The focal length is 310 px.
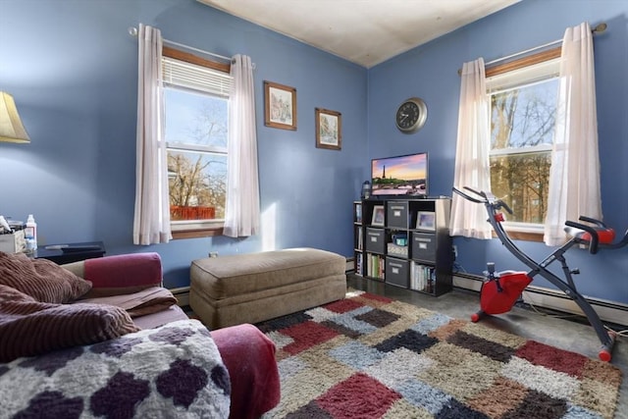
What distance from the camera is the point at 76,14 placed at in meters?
2.31

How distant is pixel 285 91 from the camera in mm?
3500

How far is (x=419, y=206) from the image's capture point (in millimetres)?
3486

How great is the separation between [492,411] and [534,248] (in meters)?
1.95

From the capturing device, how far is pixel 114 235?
2.51 metres

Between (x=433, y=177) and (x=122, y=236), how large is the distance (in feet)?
10.6

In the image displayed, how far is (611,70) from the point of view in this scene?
2.43 meters

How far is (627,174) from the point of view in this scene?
237 centimetres

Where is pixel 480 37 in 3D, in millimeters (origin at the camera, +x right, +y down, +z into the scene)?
(1725, -1781, 3178)

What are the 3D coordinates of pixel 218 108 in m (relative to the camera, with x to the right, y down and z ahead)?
(-0.96, -1.02, 3.09)

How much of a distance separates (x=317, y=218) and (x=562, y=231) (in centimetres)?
240

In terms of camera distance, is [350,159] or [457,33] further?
[350,159]

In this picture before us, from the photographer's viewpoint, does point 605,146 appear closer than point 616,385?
No

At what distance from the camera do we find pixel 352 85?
4.20 m

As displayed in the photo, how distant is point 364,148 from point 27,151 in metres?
3.53

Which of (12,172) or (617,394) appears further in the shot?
(12,172)

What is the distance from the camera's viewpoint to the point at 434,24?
10.8ft

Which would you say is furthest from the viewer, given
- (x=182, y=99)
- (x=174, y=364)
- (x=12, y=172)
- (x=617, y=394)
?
(x=182, y=99)

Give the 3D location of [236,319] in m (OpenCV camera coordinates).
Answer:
(-0.58, 0.82, 2.29)

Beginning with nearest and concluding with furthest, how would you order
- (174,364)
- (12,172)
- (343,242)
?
1. (174,364)
2. (12,172)
3. (343,242)

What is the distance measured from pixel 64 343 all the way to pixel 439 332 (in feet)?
7.41

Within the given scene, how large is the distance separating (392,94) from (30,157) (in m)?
3.75

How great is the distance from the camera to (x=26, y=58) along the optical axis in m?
2.16
